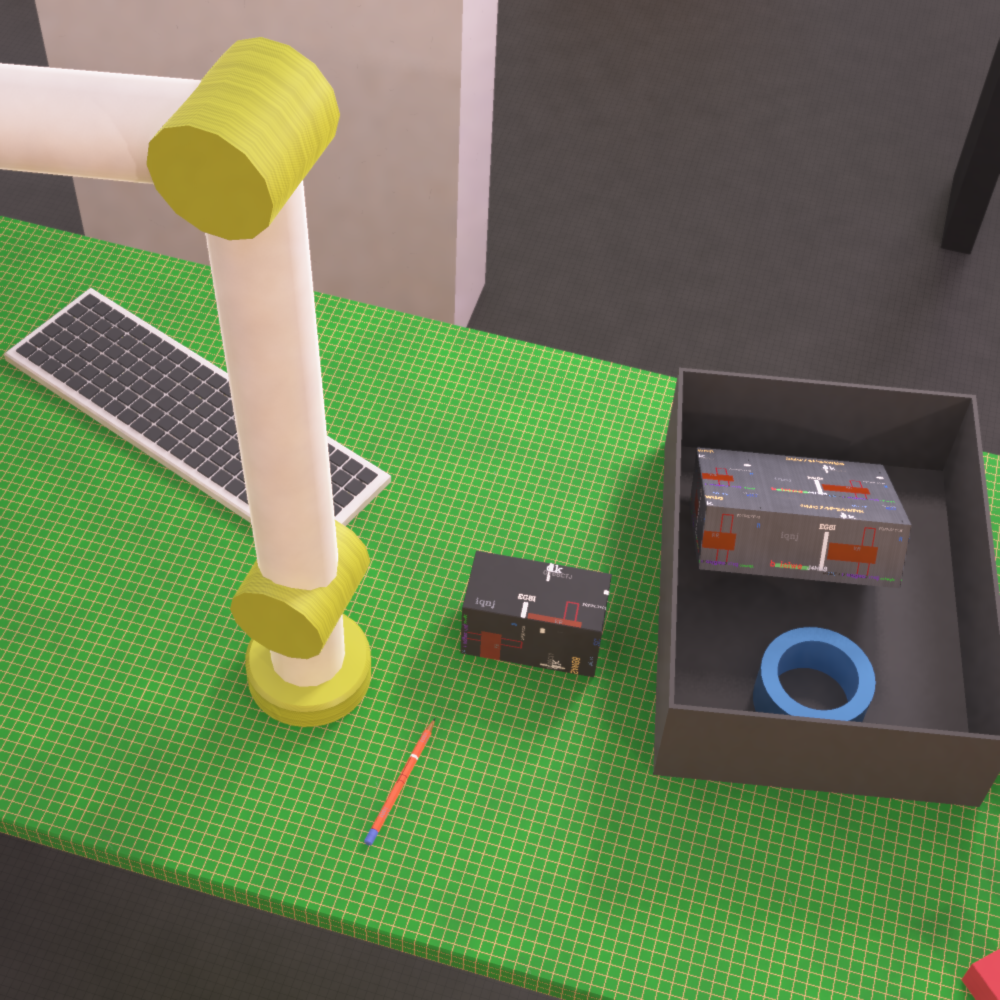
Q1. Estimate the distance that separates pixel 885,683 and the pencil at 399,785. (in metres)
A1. I get 0.48 meters.

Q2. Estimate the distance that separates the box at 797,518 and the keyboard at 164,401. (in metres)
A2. I get 0.68 meters.

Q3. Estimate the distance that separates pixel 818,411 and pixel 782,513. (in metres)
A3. I get 0.21 meters.

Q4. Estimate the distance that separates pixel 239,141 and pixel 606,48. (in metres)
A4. I get 2.75 meters.

